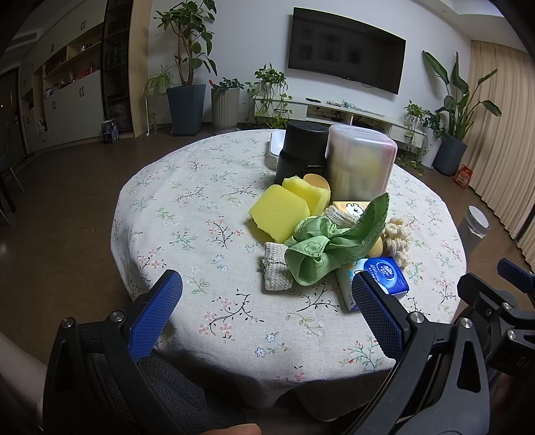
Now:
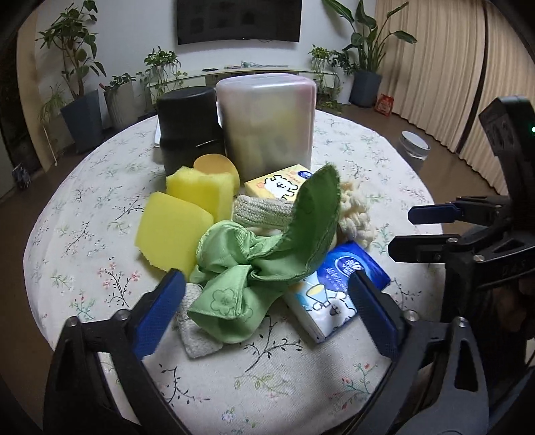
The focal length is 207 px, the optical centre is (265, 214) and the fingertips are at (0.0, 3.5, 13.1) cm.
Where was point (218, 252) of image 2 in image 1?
[314, 227]
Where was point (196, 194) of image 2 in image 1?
[304, 195]
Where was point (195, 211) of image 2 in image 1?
[302, 204]
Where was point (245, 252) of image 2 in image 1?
[329, 233]
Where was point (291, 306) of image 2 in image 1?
[340, 282]
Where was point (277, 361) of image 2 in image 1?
[319, 312]
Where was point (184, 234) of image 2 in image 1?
[290, 216]
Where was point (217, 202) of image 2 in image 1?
[316, 205]
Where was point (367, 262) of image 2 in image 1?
[398, 273]
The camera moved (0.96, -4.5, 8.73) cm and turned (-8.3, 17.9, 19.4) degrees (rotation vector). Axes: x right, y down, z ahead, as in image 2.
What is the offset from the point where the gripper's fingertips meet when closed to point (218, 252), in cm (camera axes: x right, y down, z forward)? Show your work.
Same point in image 1: (314, 227)
Lens distortion: small
Corrected for the turn = (314, 227) rotated by (8.3, -17.9, -19.4) degrees = (246, 191)
Shift in y = 191 − 252 = -61 px
Pixels from centre = 191 − 214 = -23 px
Depth = (focal length × move down − pixels from centre × move ahead) ÷ shift = (207 × (-4.5) − (-23) × 8.73) ÷ (-61) = (-931.5 − (-200.79)) ÷ (-61) = -730.71 ÷ (-61) = 12.0 cm
Right of the camera = (x − centre x) × depth ÷ focal length = (218 − 265) × 12.0 ÷ 207 = -2.7 cm
Down from the camera = (y − centre y) × depth ÷ focal length = (252 − 214) × 12.0 ÷ 207 = 2.2 cm
Offset = (right, down, depth) − fingertips = (-2.7, 2.2, 12.0) − (0.0, 3.5, 13.1) = (-2.7, -1.3, -1.1) cm
Is that point where the fingertips would close? maybe
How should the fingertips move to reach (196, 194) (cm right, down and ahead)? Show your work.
Same point in image 1: (304, 195)
Lens distortion: small
Corrected for the turn = (304, 195) rotated by (8.3, -17.9, -19.4) degrees = (226, 163)
Shift in y = 163 − 194 = -31 px
Pixels from centre = 163 − 214 = -51 px
Depth = (focal length × move down − pixels from centre × move ahead) ÷ shift = (207 × (-4.5) − (-51) × 8.73) ÷ (-31) = (-931.5 − (-445.23)) ÷ (-31) = -486.27 ÷ (-31) = 15.7 cm
Right of the camera ≈ -5.5 cm
Down from the camera ≈ -1.6 cm
Offset = (right, down, depth) − fingertips = (-5.5, -1.6, 15.7) − (0.0, 3.5, 13.1) = (-5.5, -5.1, 2.6) cm
Is that point where the fingertips would close? no
